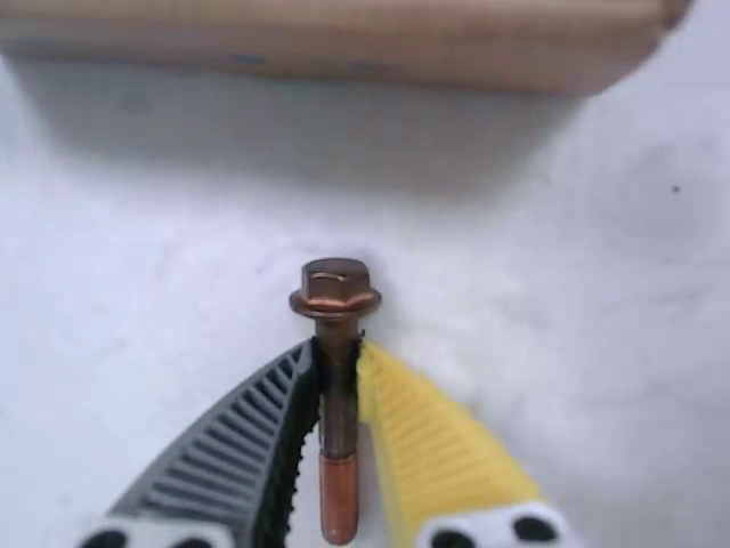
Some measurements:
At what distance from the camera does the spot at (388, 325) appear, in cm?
12.8 centimeters from the camera.
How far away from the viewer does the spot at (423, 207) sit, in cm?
I'd estimate 12.0 centimeters.
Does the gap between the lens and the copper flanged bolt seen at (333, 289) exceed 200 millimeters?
No
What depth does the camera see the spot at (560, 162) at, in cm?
Roughly 11.0 centimeters from the viewpoint.
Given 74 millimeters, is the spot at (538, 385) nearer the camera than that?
No
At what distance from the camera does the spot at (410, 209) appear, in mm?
Somewhere near 121 millimeters.
